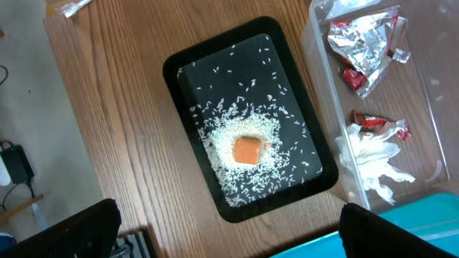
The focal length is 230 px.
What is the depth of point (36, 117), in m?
1.277
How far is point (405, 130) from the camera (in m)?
0.341
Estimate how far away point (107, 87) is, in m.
0.397
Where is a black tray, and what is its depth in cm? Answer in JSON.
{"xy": [263, 26], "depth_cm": 36.7}
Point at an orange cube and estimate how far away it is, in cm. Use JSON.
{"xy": [247, 146], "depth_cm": 35.5}
